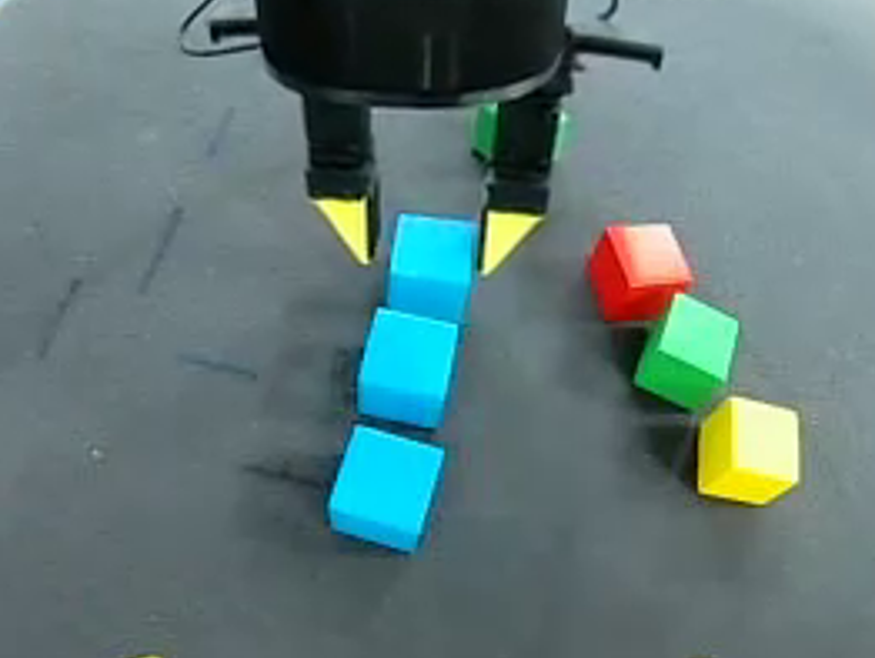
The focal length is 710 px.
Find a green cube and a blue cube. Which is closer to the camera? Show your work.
Green cube: pixel (682, 369), depth ≈ 25.6 cm
Blue cube: pixel (385, 475), depth ≈ 22.5 cm
Comparison: 22.5 < 25.6
Closer to the camera: blue cube
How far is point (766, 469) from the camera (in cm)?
23.6
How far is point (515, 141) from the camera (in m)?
0.214
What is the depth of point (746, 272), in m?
0.311
